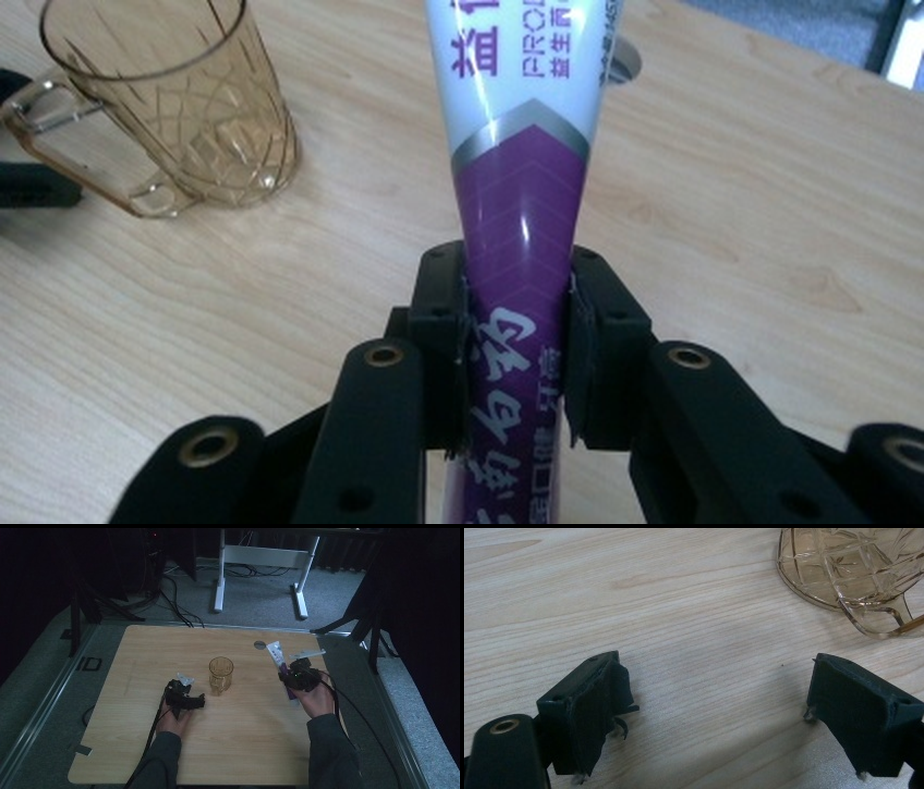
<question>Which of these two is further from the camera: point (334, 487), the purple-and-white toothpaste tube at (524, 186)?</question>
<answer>The purple-and-white toothpaste tube at (524, 186).</answer>
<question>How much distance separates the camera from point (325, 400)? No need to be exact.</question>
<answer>222 millimeters.</answer>
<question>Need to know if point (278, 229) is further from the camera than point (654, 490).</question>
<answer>Yes.</answer>
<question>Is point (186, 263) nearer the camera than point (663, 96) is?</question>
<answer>Yes.</answer>
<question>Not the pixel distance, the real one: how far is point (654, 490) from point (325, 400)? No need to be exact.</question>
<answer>181 millimeters.</answer>
